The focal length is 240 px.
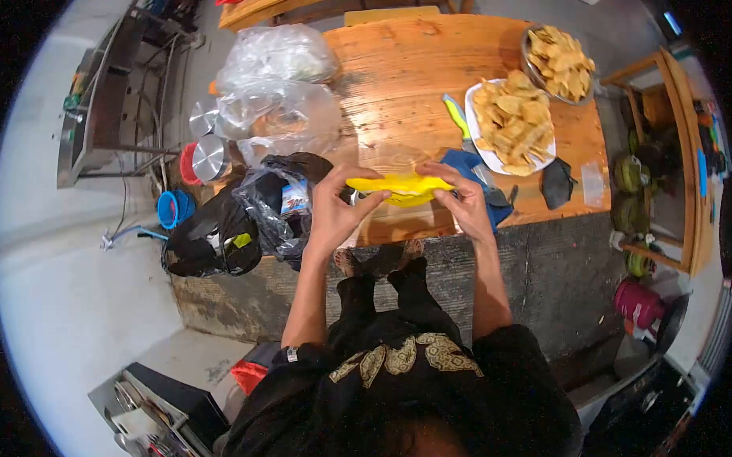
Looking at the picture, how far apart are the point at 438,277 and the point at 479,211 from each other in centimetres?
102.6

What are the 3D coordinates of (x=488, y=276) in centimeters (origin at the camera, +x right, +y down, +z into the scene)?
(19.5, 7.5, 34.8)

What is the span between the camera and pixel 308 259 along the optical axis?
314 mm

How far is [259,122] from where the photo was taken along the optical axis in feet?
1.78

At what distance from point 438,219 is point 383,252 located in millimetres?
750

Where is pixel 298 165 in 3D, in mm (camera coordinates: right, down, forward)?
(-109, -103, 376)

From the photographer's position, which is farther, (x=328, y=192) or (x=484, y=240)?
(x=484, y=240)

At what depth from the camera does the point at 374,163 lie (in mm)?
544

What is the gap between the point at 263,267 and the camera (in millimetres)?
1390

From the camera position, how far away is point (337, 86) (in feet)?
1.71

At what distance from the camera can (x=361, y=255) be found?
128.6 centimetres

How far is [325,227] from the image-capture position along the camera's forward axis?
301 millimetres

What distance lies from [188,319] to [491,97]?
240.1 cm

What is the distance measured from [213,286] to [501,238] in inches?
77.28

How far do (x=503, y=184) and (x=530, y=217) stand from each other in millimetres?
106

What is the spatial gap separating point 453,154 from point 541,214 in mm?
274

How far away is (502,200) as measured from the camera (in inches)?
19.36

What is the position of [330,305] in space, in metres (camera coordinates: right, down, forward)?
(-0.221, 0.482, 1.476)

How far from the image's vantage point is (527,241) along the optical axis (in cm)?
118.8

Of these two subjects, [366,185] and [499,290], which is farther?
[499,290]
